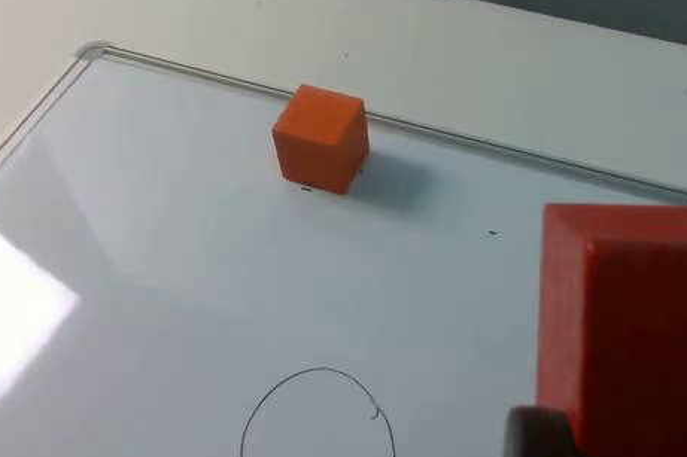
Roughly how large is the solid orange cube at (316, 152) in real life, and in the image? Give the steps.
Real span ≈ 6.9 cm
Edge pixels: (308, 185), (333, 92)
Apparent span = √((333 − 308)² + (185 − 92)²) = 96 px
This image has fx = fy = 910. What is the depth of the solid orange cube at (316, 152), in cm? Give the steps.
Distance from the camera = focal length × real span / apparent span = 910 × 6.9 / 96 = 65.4 cm
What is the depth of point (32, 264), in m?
0.62
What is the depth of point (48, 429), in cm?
54.5
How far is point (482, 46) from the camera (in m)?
0.74
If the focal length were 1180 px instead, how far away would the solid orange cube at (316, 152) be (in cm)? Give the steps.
Distance from the camera = focal length × real span / apparent span = 1180 × 6.9 / 96 = 84.8 cm
